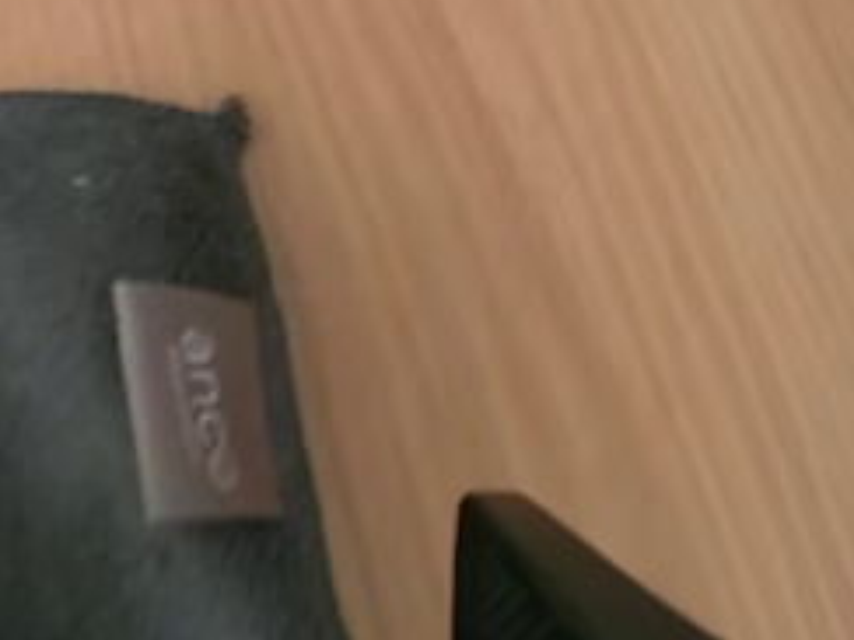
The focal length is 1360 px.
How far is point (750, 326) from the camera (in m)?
0.21
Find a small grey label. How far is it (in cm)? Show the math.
Pixel: (187, 340)
Endpoints: (181, 287), (212, 519)
Size in pixels = √((212 − 181)² + (519 − 287)²) = 234 px
Physical size ≈ 3.2 cm
Depth = focal length × physical size / size in pixels = 1360 × 3.2 / 234 = 18.6 cm
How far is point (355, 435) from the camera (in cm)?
19.7
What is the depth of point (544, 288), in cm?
20.9
